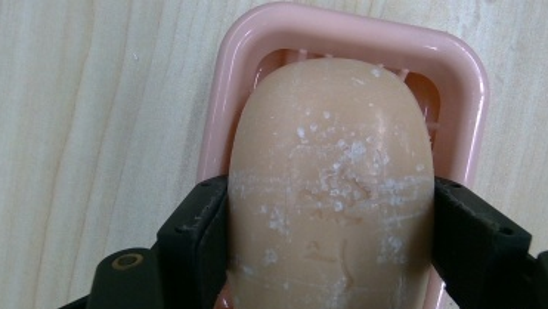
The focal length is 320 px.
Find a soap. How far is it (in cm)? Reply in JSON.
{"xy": [331, 166], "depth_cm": 7.5}
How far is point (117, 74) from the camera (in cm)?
12.6
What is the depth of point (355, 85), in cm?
7.9
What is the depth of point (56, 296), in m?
0.134
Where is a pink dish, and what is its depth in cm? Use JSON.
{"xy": [284, 33], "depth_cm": 10.4}
